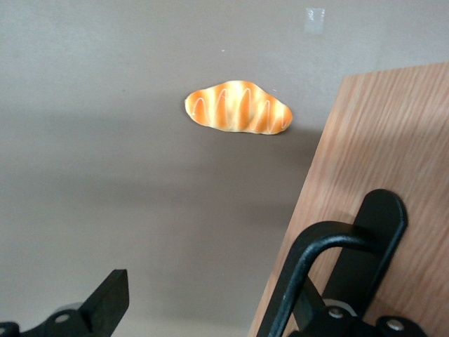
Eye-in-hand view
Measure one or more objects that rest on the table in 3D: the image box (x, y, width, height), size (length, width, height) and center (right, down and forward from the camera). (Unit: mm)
orange toy bread: [185, 81, 108, 54], [130, 59, 38], [19, -77, 341] mm

